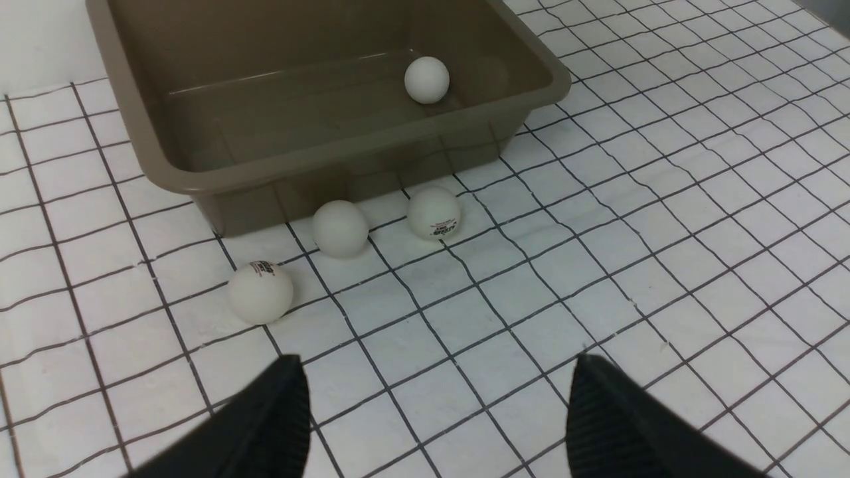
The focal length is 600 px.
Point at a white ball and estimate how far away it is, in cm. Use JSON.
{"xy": [261, 287], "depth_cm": 36.2}
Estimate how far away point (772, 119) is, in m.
0.635
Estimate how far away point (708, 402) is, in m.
0.399
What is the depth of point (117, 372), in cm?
35.2
